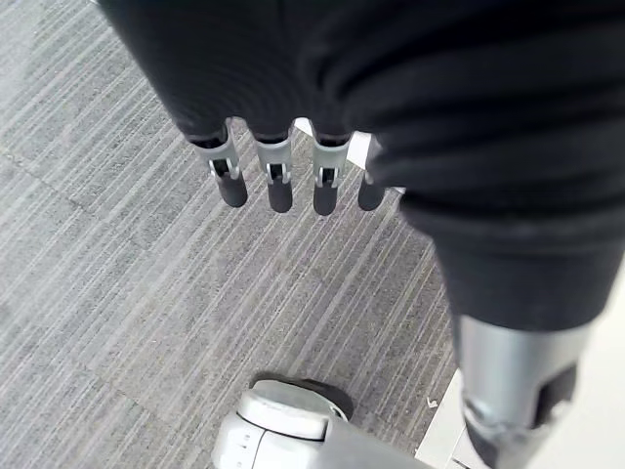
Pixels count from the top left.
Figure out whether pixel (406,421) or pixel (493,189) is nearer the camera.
Closer: pixel (493,189)

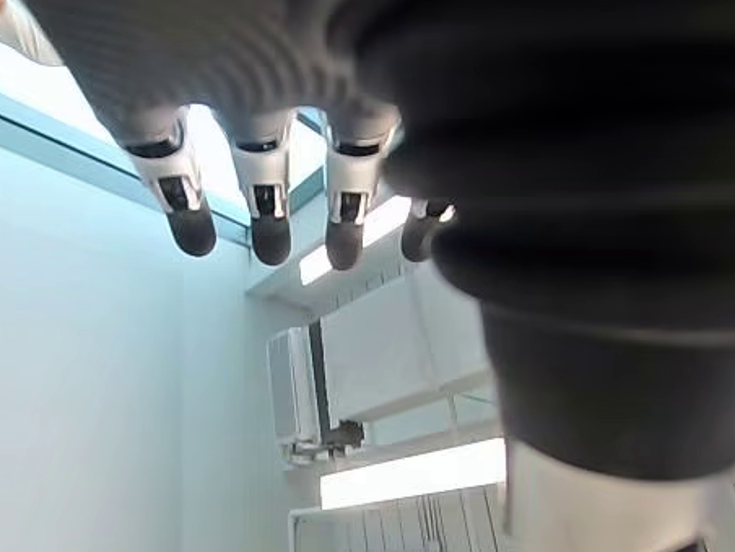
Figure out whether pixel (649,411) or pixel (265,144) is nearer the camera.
Closer: pixel (649,411)

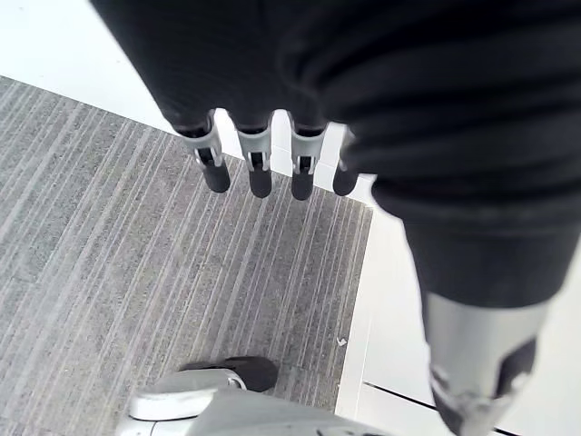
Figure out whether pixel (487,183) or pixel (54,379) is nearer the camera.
Closer: pixel (487,183)

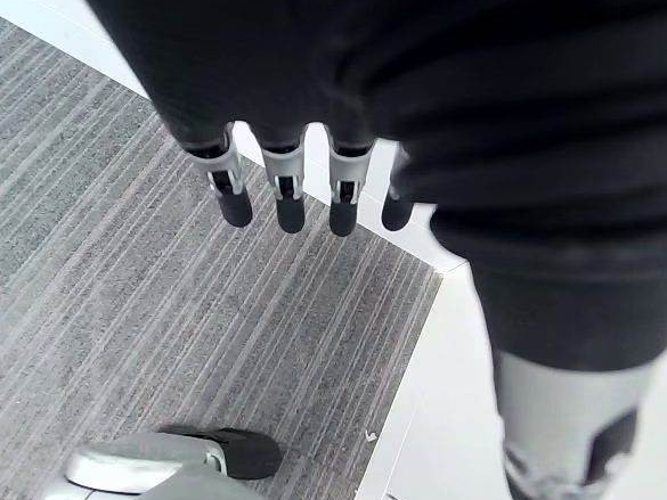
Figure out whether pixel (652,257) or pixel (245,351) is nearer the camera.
Closer: pixel (652,257)

